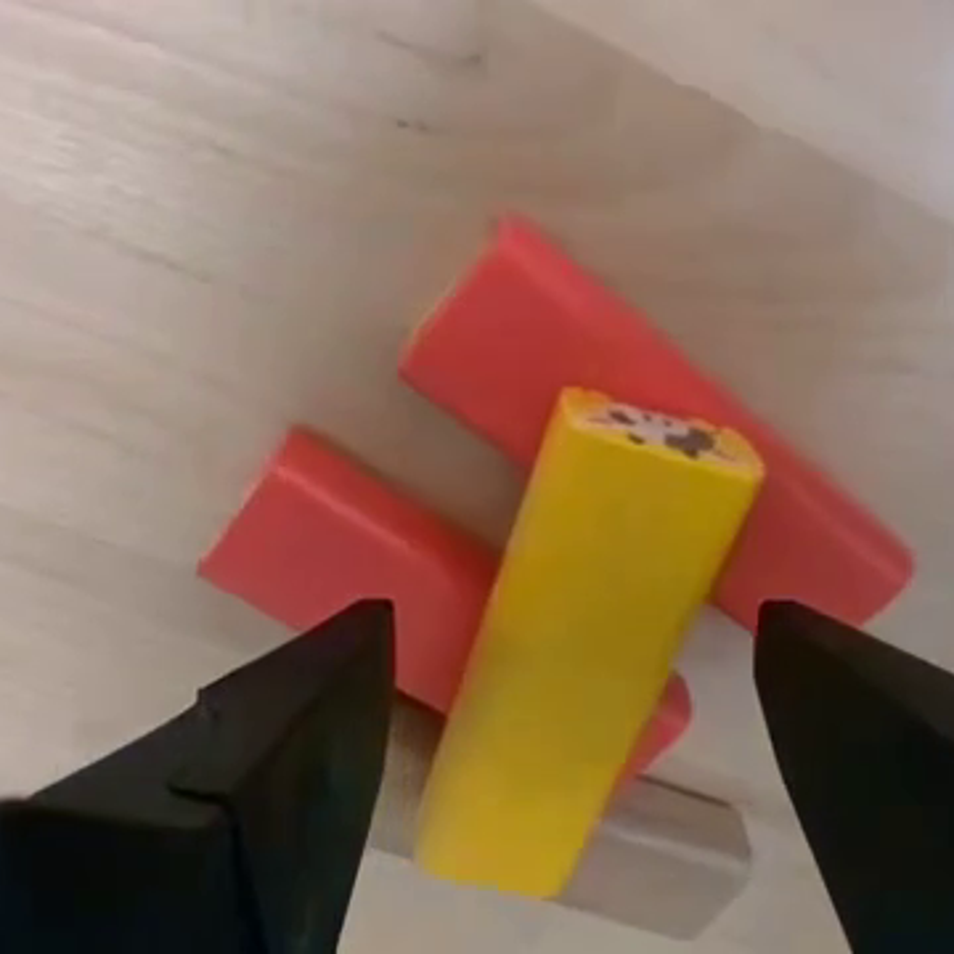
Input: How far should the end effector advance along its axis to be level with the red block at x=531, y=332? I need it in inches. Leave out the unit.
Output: 0.5
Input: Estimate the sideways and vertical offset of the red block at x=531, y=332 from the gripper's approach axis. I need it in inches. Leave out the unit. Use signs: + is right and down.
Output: [-0.3, -1.4]
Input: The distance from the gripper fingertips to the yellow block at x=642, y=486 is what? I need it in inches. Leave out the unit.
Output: 0.8
